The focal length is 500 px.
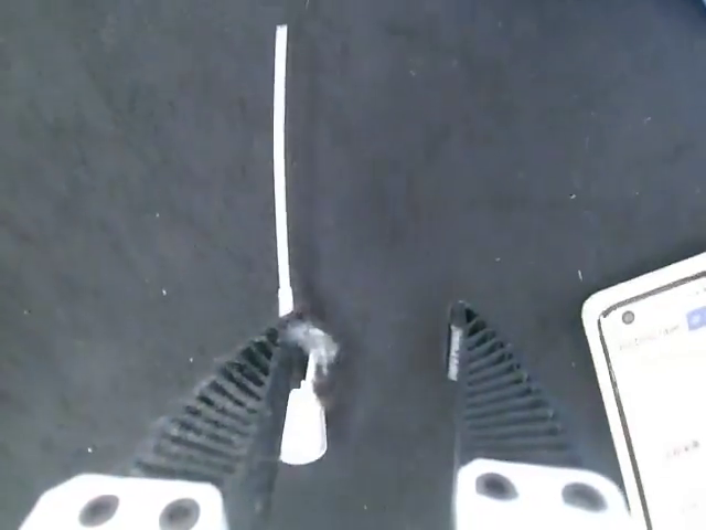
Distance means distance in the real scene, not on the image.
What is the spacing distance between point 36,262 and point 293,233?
83 mm

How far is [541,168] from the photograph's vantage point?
17.4cm

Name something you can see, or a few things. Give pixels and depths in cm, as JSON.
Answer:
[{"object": "phone", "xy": [656, 375], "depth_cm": 18.6}]

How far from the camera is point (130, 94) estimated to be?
158mm

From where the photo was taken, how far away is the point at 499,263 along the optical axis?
0.178 m

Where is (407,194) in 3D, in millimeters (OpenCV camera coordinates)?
(21, -22, 171)

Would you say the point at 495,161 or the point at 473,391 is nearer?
the point at 473,391

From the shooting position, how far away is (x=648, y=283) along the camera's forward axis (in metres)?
0.182

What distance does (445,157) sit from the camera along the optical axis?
0.560ft

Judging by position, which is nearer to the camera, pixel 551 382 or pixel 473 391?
pixel 473 391

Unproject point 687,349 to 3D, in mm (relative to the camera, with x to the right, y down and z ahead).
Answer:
(126, 33, 186)

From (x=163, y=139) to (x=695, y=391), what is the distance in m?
0.211

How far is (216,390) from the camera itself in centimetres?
10.2

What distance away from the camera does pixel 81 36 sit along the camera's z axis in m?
0.154

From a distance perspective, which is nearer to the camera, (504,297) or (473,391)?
(473,391)

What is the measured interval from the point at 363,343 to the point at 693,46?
155 mm

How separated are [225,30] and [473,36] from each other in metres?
0.081

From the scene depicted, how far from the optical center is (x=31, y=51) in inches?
6.04
